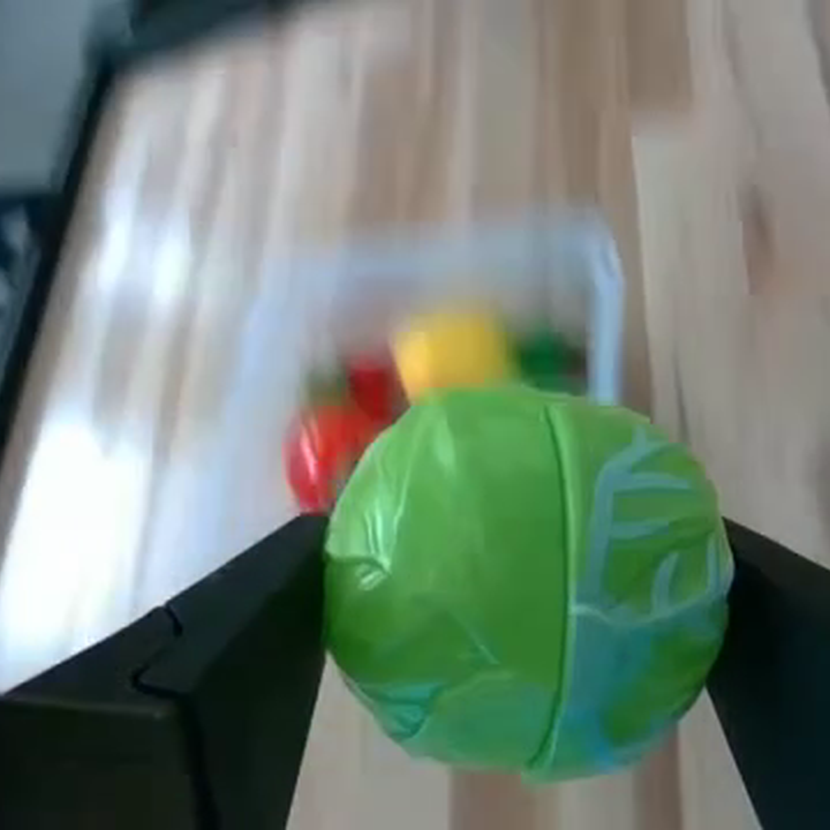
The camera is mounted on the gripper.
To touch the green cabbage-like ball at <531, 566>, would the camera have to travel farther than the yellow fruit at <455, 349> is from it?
No

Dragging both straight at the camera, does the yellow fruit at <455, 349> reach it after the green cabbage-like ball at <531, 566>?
Yes

